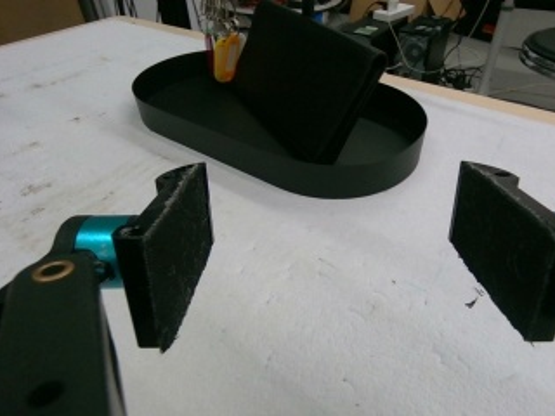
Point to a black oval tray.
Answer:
(394, 146)

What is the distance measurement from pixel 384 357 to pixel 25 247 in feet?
0.77

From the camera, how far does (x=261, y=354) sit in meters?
0.19

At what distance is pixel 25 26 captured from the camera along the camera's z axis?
1.71 meters

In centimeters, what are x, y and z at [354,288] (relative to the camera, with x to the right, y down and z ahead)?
(4.4, 4.6, 21.3)

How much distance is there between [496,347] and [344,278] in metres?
0.09

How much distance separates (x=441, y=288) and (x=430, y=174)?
0.374 ft

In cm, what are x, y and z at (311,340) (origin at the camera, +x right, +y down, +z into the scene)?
(1.7, 6.7, 19.1)

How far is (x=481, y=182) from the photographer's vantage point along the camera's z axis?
0.309ft

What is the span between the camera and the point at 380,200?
0.888ft

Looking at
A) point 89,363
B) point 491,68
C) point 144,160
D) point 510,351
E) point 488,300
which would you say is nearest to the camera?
point 89,363

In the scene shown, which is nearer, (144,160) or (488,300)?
(488,300)

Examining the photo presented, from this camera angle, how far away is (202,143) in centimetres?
31.9

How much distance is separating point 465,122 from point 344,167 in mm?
175

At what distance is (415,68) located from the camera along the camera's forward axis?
1.64 meters

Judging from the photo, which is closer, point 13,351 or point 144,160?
point 13,351

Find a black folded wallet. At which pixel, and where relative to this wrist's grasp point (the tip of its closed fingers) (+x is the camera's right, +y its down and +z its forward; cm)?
[307, 77], offset (0.9, -11.5, 20.0)

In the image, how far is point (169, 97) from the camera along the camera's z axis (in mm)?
415

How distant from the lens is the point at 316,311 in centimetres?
20.4
